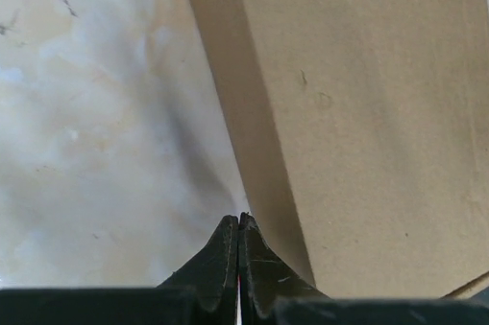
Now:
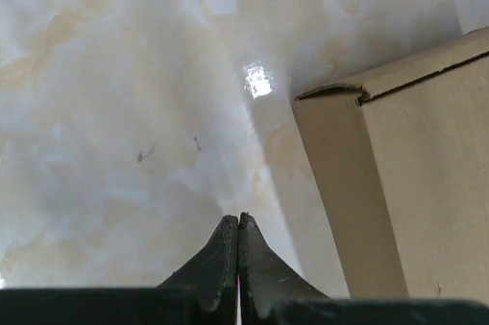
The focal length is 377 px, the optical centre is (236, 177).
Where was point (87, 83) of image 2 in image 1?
out of view
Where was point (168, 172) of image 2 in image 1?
[41, 43]
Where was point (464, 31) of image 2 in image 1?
out of view
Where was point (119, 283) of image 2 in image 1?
[10, 179]
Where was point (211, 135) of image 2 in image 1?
out of view
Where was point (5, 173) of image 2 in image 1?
out of view
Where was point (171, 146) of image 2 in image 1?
[38, 12]
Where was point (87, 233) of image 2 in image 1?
out of view
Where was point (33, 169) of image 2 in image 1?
out of view
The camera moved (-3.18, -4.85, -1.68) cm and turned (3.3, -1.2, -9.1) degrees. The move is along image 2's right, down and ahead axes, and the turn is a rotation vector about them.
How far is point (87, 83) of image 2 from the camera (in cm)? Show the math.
In image 1: out of view, so can't triangulate
Estimated depth: about 14.2 cm
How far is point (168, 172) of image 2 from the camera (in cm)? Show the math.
In image 1: (41, 43)
Lens distortion: small
Corrected for the turn = (41, 43) rotated by (-3.3, 1.2, 9.1) degrees = (76, 41)
Parallax in y = 41 - 172 = -131 px
Pixels from centre = 41 - 177 = -136 px
Depth = (focal length * move down - pixels from centre * move ahead) / parallax = (377 * (-4.85) - (-136) * (-1.68)) / (-131) = (-1828.45 - 228.48) / (-131) = -2056.93 / (-131) = 15.7 cm
